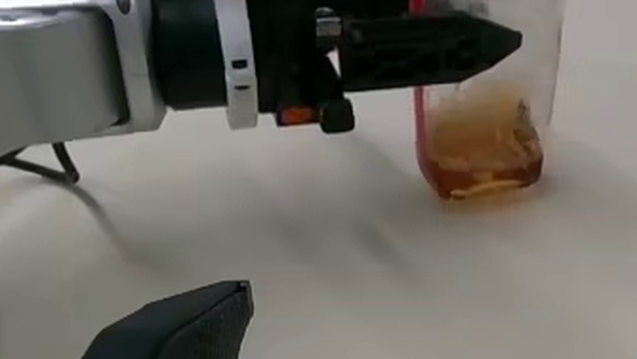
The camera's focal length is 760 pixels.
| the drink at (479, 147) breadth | 0.05 m. |
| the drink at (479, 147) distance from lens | 0.34 m. |
